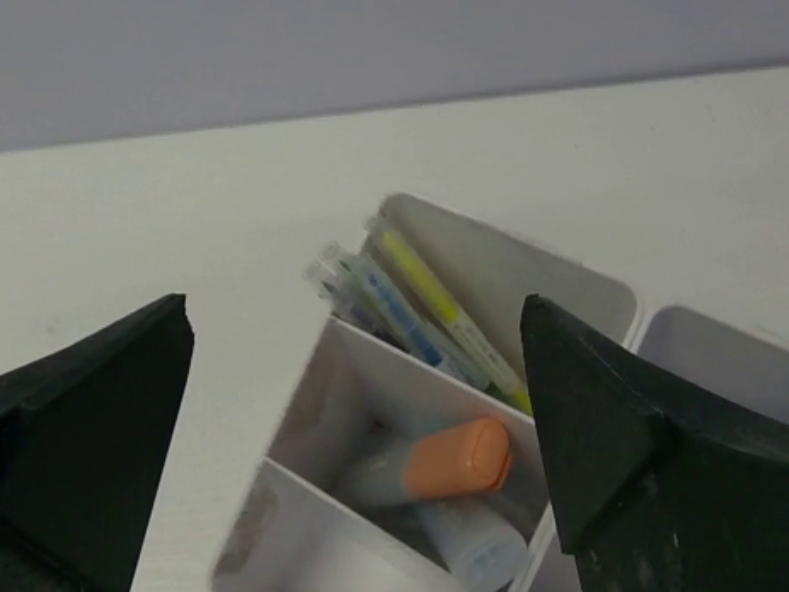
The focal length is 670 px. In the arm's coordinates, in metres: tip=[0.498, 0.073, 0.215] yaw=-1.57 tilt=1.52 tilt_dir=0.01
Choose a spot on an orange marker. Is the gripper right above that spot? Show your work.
Orange marker: at (464, 461)
Spot straight below the gripper: (414, 473)
Error right in the image ≈ 0.019 m
Error up in the image ≈ -0.003 m
Image right, in the arm's axes = (cos(yaw), sin(yaw)) = (cos(-1.57), sin(-1.57)) = (0.001, -1.000)
Image up, in the arm's axes = (-sin(yaw), cos(yaw)) = (1.000, 0.001)
Move = error right * image right + error up * image up = 0.019 * (0.001, -1.000) + (-0.003) * (1.000, 0.001) = (-0.003, -0.019) m
Goal = tip + move = (0.498, 0.073) + (-0.003, -0.019) = (0.495, 0.054) m
Distance to move = sqrt((-0.003)^2 + (-0.019)^2) = 0.019 m
Lined up (within 0.02 m)? 0.019 < 0.02, so yes
